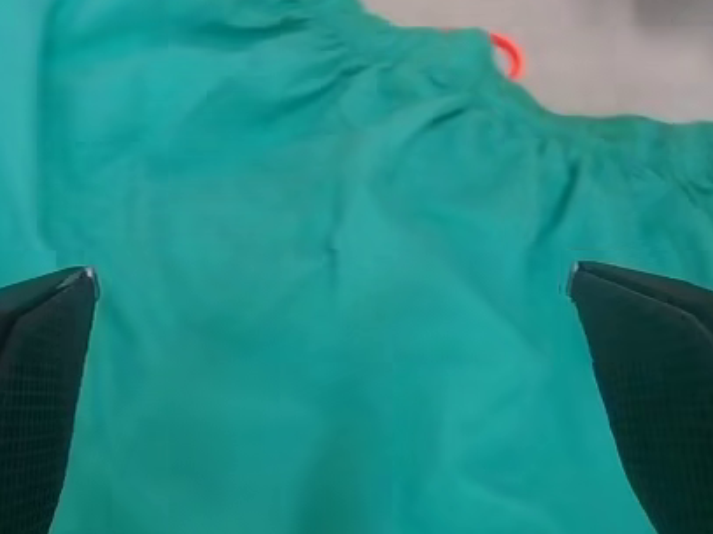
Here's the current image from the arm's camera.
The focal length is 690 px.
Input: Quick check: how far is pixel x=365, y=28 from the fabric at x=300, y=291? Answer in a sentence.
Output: distance from pixel x=365, y=28 to the fabric at x=300, y=291 is roughly 0.147 m
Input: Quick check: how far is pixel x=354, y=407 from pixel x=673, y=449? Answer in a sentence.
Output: distance from pixel x=354, y=407 to pixel x=673, y=449 is roughly 0.110 m
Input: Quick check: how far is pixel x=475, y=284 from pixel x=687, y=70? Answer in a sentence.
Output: distance from pixel x=475, y=284 to pixel x=687, y=70 is roughly 0.210 m
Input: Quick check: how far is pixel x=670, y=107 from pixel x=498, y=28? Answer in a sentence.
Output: distance from pixel x=670, y=107 to pixel x=498, y=28 is roughly 0.086 m
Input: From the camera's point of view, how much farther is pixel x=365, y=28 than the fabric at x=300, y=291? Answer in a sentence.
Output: Behind the fabric at x=300, y=291, at a greater camera distance, sits pixel x=365, y=28, by 0.094 m.
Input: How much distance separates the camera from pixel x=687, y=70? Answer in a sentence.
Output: Seen from the camera, pixel x=687, y=70 lies at a depth of 0.348 m.
